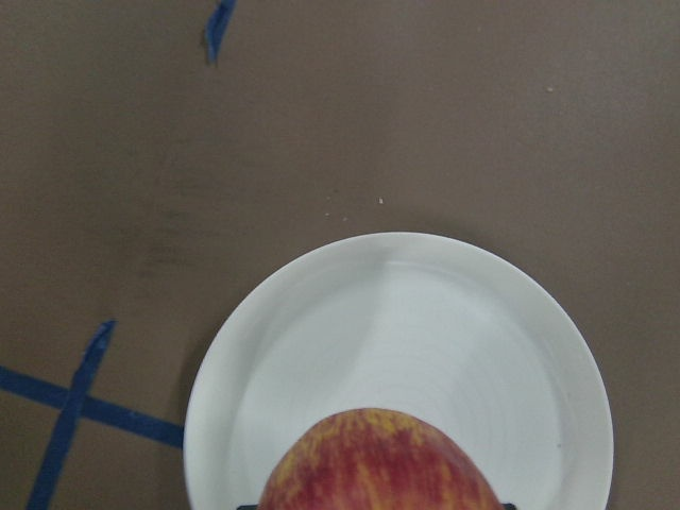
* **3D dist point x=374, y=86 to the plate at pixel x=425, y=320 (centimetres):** 11.9
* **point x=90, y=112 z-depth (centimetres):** 23.8
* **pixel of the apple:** x=377, y=462
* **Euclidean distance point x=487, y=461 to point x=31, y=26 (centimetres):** 30.3
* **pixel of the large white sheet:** can't see any large white sheet
